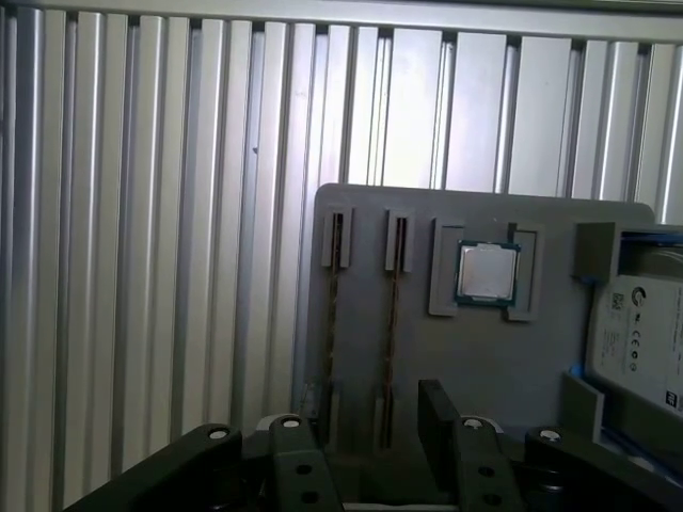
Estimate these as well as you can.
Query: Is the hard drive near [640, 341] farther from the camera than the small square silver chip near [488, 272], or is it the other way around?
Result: small square silver chip
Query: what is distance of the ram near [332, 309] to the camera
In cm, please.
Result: 25.9
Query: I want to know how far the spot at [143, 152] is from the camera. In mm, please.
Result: 268
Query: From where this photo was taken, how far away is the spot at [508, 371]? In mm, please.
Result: 259
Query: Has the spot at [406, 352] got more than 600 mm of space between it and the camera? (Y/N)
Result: N.
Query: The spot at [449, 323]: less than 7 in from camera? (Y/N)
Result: N.
